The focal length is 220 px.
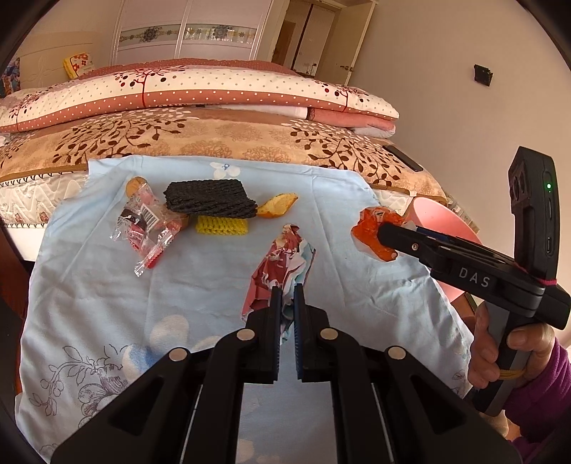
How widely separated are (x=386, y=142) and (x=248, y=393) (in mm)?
888

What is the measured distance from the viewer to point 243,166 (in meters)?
0.337

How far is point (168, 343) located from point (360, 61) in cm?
288.0

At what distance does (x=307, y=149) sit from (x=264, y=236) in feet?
0.981

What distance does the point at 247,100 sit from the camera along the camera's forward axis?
1.730ft

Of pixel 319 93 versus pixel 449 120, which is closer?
pixel 319 93

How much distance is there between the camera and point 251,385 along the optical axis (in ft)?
0.444

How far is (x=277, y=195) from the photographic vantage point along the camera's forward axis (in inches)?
12.77

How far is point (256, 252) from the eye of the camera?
23.5cm

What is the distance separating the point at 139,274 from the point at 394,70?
2362 millimetres

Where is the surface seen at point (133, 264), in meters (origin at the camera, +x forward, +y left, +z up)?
(0.178, 0.151, -0.029)

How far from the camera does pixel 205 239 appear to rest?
8.97 inches

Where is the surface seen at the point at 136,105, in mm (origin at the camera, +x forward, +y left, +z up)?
(429, 423, 365)

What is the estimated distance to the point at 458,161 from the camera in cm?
109.3

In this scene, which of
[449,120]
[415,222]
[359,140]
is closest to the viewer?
[415,222]

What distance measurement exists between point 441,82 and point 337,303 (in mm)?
1875

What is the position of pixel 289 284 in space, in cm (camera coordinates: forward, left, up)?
(12.2, -0.2, -2.8)

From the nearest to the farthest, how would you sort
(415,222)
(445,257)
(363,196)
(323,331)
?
(323,331) → (445,257) → (415,222) → (363,196)

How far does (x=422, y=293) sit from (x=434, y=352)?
0.084 m

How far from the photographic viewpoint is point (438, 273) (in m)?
0.105

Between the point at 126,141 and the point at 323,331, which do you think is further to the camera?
the point at 126,141

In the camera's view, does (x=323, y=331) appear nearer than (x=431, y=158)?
Yes

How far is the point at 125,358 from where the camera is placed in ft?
0.377
